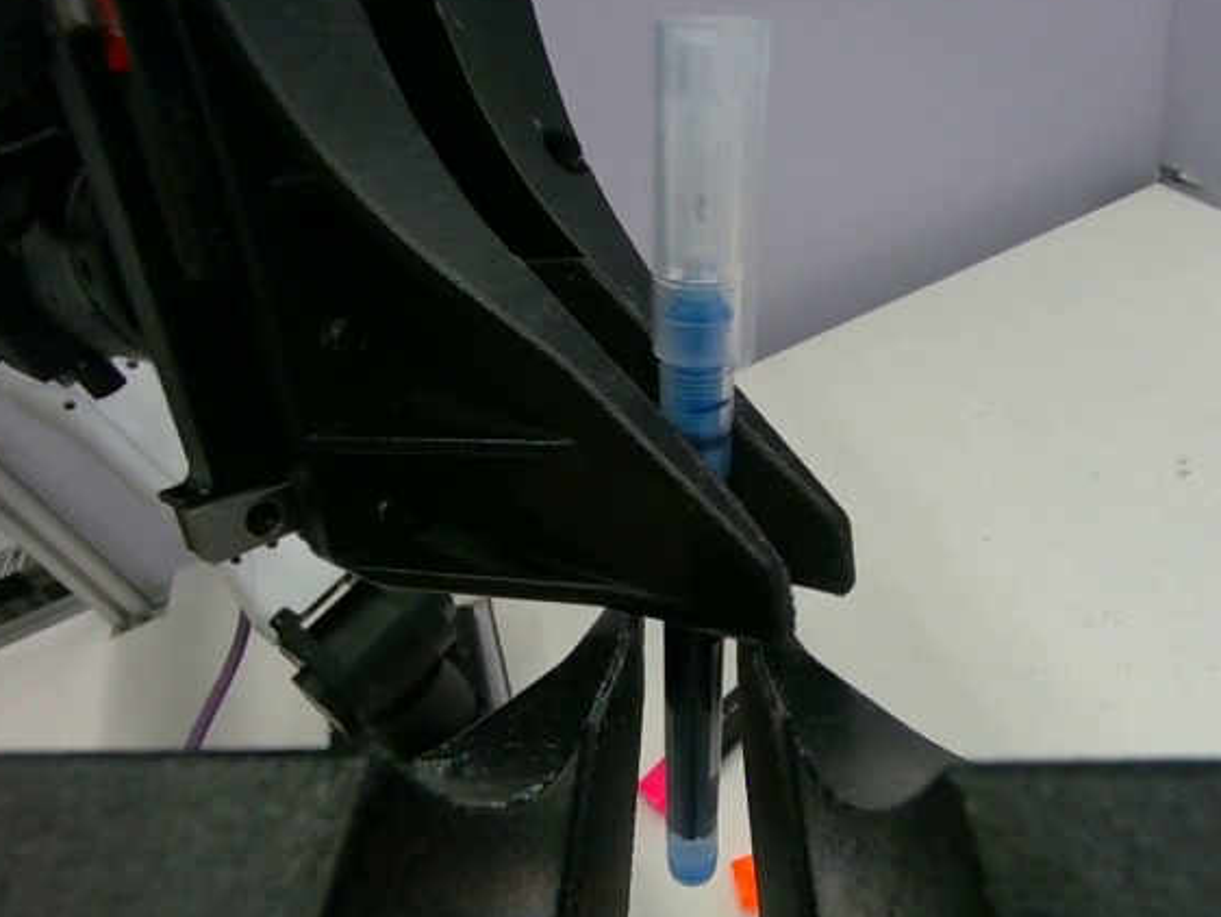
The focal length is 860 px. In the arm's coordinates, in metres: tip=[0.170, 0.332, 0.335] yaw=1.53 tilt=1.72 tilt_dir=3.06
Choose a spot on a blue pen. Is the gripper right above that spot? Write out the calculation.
Blue pen: pixel (713, 59)
Spot straight below the gripper: (691, 587)
Gap right in the picture ≈ 0.026 m
Gap up in the picture ≈ -0.001 m
Picture right, in the arm's axes = (cos(yaw), sin(yaw)) = (cos(1.53), sin(1.53)) = (0.041, 0.999)
Picture up, in the arm's axes = (-sin(yaw), cos(yaw)) = (-0.999, 0.041)
Move = gap right × picture right + gap up × picture up = 0.026 × (0.041, 0.999) + (-0.001) × (-0.999, 0.041) = (0.002, 0.026) m
Target = tip + move = (0.170, 0.332) + (0.002, 0.026) = (0.172, 0.358) m
Distance to move = √(0.002² + 0.026²) = 0.026 m
Lined up (within 0.02 m)? 0.026 ≥ 0.02, so no
